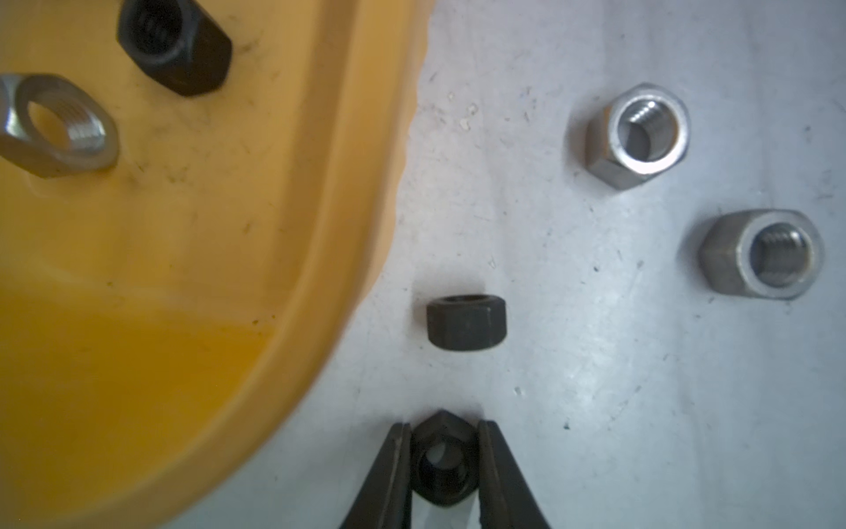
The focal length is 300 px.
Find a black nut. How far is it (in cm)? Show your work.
Location: (465, 320)
Endpoints: (427, 324), (505, 321)
Span in pixels = sqrt((505 - 427)^2 + (324 - 321)^2) = 78 px
Physical span ≈ 2.2 cm
Distance = focal length * physical span / span in pixels = 300 * 2.2 / 78 = 8.5 cm
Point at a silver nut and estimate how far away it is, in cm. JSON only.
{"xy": [639, 133], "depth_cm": 9.1}
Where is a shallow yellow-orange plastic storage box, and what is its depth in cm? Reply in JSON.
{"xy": [189, 267], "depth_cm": 9.4}
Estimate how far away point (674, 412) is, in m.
0.10
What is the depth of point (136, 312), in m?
0.09
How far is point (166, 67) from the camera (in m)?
0.08
